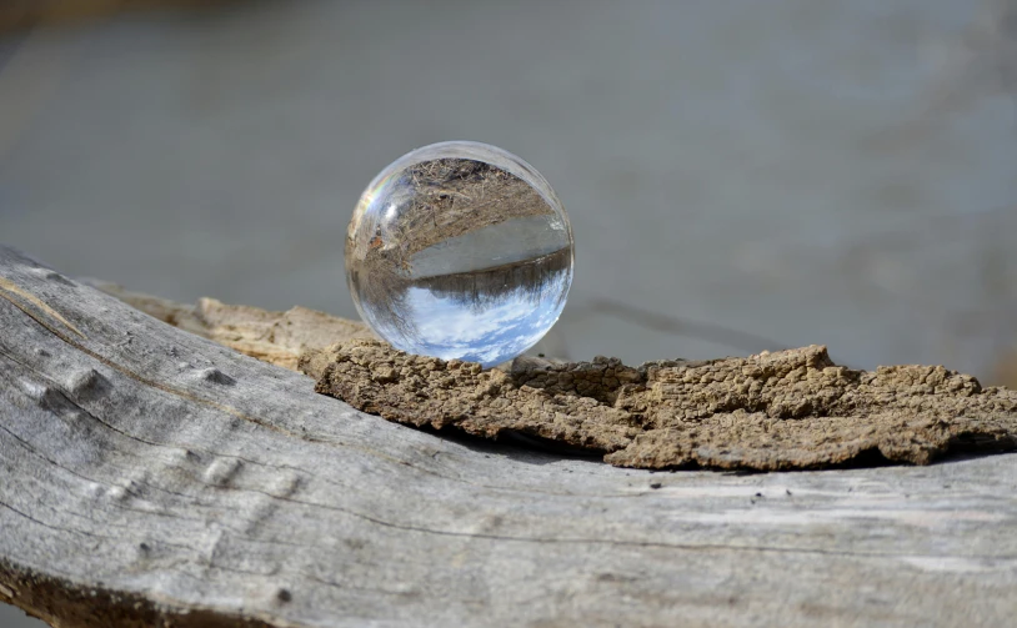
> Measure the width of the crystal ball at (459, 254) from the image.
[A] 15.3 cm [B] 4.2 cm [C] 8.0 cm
[C] 8.0 cm
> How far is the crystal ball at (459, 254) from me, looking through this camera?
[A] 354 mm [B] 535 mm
[B] 535 mm
